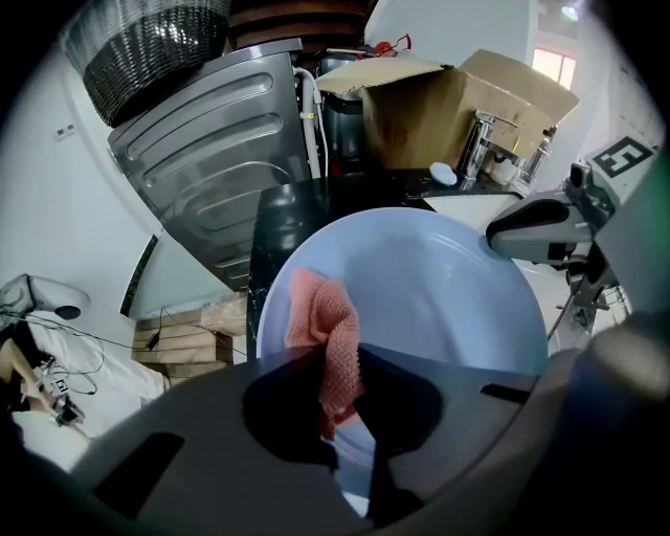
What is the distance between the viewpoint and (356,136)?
0.99m

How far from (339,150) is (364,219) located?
1242mm

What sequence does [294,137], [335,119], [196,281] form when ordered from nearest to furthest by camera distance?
[294,137] < [196,281] < [335,119]

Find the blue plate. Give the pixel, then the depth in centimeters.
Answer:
[441, 305], 15.2 centimeters

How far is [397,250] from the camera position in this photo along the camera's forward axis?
0.17 m

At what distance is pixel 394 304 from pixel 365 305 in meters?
0.03

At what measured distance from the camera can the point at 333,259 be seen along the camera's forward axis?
0.16 meters

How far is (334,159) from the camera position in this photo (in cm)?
72.7

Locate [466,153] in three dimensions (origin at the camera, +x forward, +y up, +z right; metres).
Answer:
(0.280, 0.290, 0.328)

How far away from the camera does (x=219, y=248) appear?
19.92 inches

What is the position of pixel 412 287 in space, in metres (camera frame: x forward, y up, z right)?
(0.160, -0.021, 0.082)

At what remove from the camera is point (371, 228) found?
0.569 feet

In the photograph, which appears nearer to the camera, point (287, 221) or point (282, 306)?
point (282, 306)

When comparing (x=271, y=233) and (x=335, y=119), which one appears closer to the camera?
(x=271, y=233)

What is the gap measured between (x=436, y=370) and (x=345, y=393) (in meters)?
0.05

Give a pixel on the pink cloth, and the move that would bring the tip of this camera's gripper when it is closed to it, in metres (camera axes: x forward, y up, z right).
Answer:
[317,313], offset (-0.001, 0.021, -0.021)

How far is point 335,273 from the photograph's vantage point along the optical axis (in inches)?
6.24

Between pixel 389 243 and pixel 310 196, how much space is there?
16.8 cm

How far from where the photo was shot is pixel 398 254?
171mm
